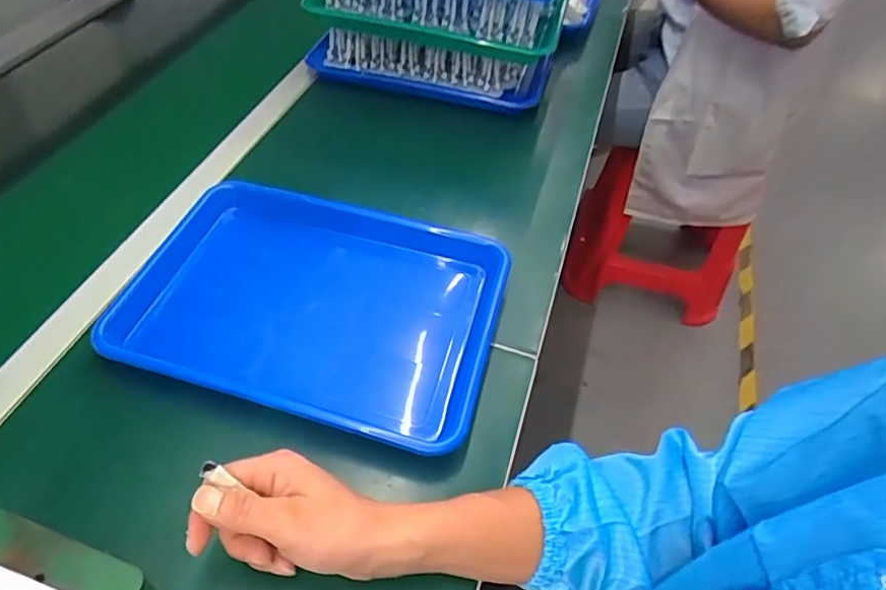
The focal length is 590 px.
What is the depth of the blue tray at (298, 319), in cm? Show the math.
Edges: (102, 313), (475, 409)
True size ~ 36.1 cm
Size in pixels = sqrt((475 - 102)**2 + (409 - 313)**2) = 385 px
Depth = focal length * true size / size in pixels = 590 * 36.1 / 385 = 55.3 cm
